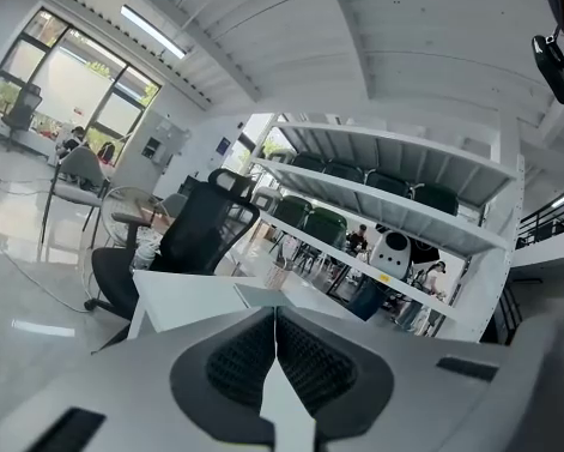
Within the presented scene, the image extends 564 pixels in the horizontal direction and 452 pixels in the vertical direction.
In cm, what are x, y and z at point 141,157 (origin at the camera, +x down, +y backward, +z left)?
(-158.6, -344.9, 327.5)

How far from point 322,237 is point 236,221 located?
637 millimetres

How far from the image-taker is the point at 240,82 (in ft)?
8.88

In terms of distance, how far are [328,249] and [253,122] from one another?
6104 millimetres

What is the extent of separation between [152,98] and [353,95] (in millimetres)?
4801

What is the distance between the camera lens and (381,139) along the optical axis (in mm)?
1200

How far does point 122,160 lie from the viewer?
3168 mm

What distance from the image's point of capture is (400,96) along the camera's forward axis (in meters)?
1.65

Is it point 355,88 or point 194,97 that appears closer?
point 355,88

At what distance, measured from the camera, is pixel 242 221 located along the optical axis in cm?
106.5

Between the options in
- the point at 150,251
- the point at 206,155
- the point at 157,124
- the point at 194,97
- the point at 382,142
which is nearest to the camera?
the point at 150,251

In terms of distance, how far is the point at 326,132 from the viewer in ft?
4.91

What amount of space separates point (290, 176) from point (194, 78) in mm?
4060

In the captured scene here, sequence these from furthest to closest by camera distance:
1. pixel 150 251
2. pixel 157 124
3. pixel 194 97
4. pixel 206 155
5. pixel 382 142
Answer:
pixel 206 155 → pixel 194 97 → pixel 157 124 → pixel 382 142 → pixel 150 251

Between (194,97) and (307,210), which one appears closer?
(307,210)

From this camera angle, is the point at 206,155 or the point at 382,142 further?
the point at 206,155

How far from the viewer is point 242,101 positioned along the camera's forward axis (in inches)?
137.15

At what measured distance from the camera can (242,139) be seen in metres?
5.68

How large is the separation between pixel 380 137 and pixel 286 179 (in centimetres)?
99.3

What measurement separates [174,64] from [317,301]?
17.667ft

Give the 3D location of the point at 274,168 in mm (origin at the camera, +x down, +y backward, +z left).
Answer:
(-503, -1540, 62)

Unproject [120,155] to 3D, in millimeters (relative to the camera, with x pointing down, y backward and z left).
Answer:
(-1676, -3298, 3872)

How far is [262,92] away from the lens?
9.888 feet
